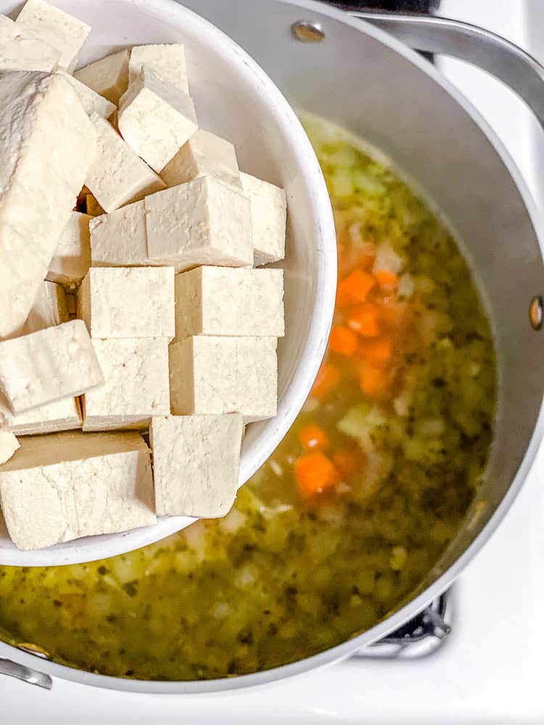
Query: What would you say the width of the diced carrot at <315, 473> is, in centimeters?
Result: About 1.3 cm across.
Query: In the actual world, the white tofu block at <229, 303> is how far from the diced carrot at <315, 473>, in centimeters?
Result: About 8.9 cm apart.
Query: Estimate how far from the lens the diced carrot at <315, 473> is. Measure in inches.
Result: Approximately 12.8 in.
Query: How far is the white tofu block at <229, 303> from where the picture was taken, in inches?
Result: About 10.0 in.
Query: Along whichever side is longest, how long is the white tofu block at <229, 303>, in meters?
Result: I make the white tofu block at <229, 303> about 0.025 m.
